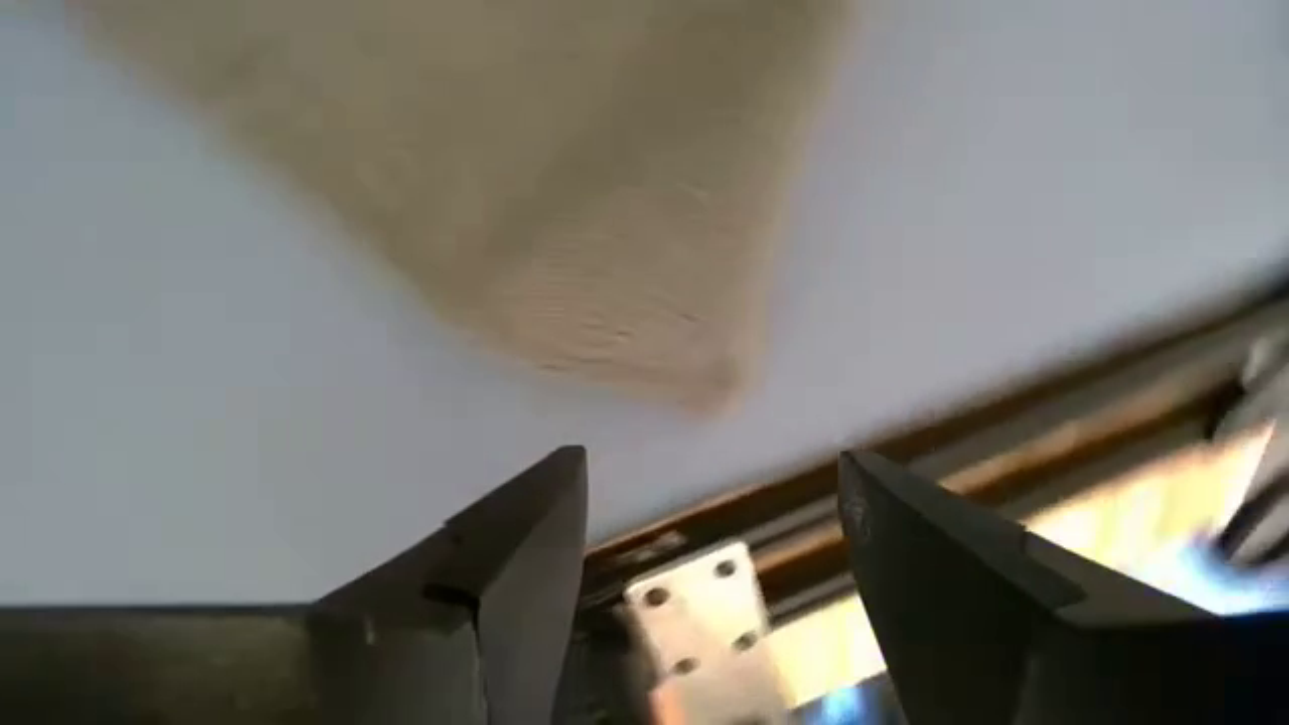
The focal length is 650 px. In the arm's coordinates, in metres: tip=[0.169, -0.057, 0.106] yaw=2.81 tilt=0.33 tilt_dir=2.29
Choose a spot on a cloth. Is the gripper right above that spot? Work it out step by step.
Cloth: pixel (548, 141)
Spot straight below the gripper: (558, 225)
Offset right in the image ≈ -0.002 m
Offset up in the image ≈ 0.029 m
Image right, in the arm's axes = (cos(yaw), sin(yaw)) = (cos(2.81), sin(2.81)) = (-0.946, 0.326)
Image up, in the arm's axes = (-sin(yaw), cos(yaw)) = (-0.326, -0.946)
Move = offset right × image right + offset up × image up = -0.002 × (-0.946, 0.326) + 0.029 × (-0.326, -0.946) = (-0.008, -0.028) m
Goal = tip + move = (0.169, -0.057) + (-0.008, -0.028) = (0.161, -0.085) m
Distance to move = √((-0.008)² + (-0.028)²) = 0.029 m
Lined up (within 0.02 m)? 0.029 ≥ 0.02, so no
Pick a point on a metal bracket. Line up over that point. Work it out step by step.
Metal bracket: pixel (695, 607)
Spot straight below the gripper: (558, 225)
Offset right in the image ≈ 0.052 m
Offset up in the image ≈ -0.187 m
Image right, in the arm's axes = (cos(yaw), sin(yaw)) = (cos(2.81), sin(2.81)) = (-0.946, 0.326)
Image up, in the arm's axes = (-sin(yaw), cos(yaw)) = (-0.326, -0.946)
Move = offset right × image right + offset up × image up = 0.052 × (-0.946, 0.326) + (-0.187) × (-0.326, -0.946) = (0.012, 0.194) m
Goal = tip + move = (0.169, -0.057) + (0.012, 0.194) = (0.181, 0.137) m
Distance to move = √(0.012² + 0.194²) = 0.194 m
Lined up before the move (within 0.02 m)? 0.194 ≥ 0.02, so no
